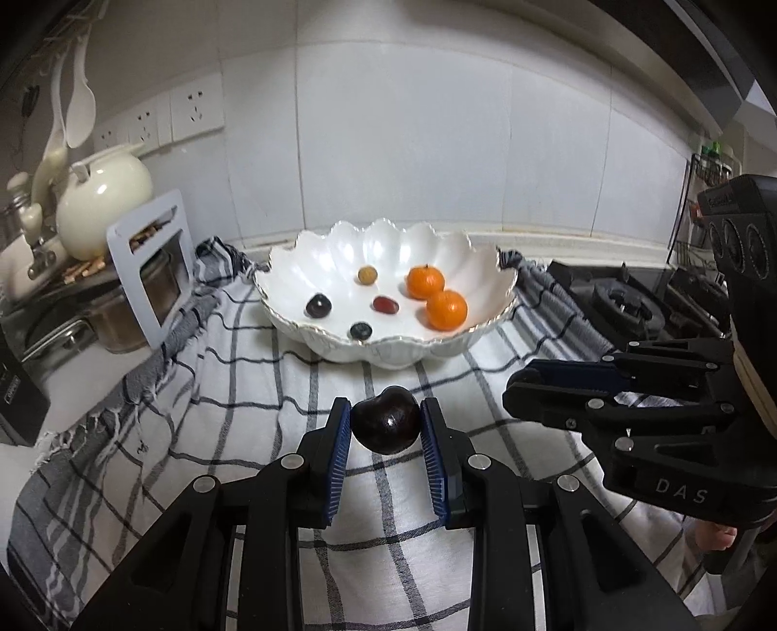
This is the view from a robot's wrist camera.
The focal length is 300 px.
dist the dark cherry seen at (384, 421) to the white scalloped bowl seen at (325, 263) - 13 inches.
width of the dark cherry seen at (384, 421) - 1 inch.
closest to lens, the white scalloped bowl seen at (325, 263) or the dark cherry seen at (384, 421) - The dark cherry.
